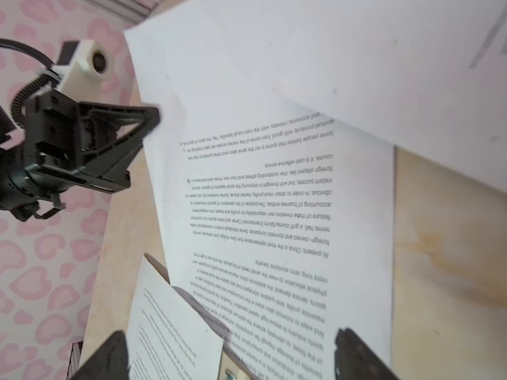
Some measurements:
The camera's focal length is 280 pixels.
- how far should the hand go to the side and up or down to be in front of the drawing sheet at pixel (459, 42)
Answer in metres.
- 0.10 meters to the right / 0.09 meters up
- In the approach direction, what's the distance between the fingertips and the drawing sheet at pixel (459, 42) in metres?
- 0.06 meters
